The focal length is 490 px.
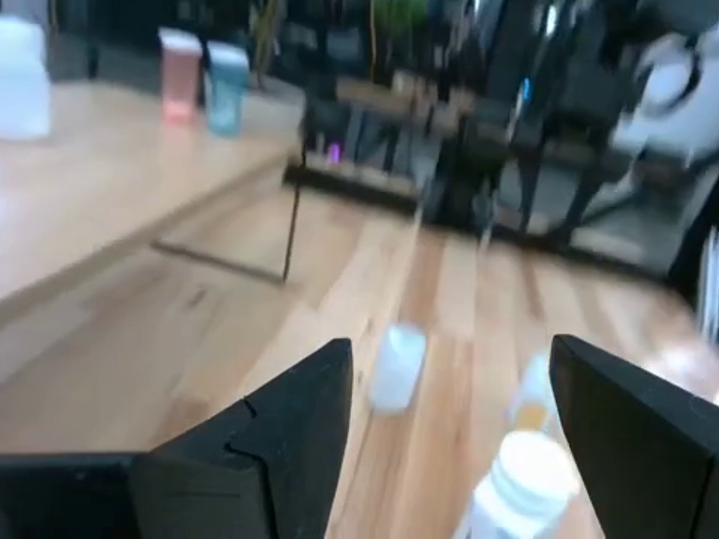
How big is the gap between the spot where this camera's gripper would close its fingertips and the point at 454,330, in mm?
387

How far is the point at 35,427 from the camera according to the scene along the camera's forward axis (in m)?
0.299

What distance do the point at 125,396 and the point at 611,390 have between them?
328mm

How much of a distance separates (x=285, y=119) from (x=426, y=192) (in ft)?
0.850

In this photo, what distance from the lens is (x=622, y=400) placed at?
2.82 inches

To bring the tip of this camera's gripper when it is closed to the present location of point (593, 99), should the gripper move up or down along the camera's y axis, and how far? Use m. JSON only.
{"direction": "up", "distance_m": 0.158}

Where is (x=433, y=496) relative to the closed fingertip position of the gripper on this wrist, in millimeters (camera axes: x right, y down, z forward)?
(27, 124, 195)

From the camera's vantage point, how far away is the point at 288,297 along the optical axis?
1.572ft

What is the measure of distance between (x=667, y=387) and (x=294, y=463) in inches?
2.32

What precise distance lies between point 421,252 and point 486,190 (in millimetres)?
158

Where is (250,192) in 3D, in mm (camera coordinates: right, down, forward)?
(-150, -108, 697)

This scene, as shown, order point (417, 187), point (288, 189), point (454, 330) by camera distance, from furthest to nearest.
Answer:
point (417, 187) > point (288, 189) > point (454, 330)

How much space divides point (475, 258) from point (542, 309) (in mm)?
129

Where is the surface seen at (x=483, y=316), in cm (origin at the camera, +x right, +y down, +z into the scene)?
(13.5, 5.1, 51.9)

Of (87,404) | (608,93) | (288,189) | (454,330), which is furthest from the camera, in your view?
(288,189)

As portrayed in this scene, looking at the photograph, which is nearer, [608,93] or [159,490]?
[159,490]

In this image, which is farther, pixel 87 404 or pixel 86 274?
pixel 87 404

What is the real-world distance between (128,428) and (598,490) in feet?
0.980

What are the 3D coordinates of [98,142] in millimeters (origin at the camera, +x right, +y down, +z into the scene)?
(-160, -78, 314)

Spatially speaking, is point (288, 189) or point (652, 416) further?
point (288, 189)

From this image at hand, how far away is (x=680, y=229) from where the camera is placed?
0.727 metres

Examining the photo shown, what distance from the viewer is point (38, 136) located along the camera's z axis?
11.56 inches

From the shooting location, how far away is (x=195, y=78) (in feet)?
1.300

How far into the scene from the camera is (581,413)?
85 millimetres

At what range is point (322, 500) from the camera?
83 millimetres

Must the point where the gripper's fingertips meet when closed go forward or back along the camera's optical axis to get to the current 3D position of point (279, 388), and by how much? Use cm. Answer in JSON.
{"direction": "back", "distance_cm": 2.8}

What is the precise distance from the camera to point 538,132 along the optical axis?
0.400m
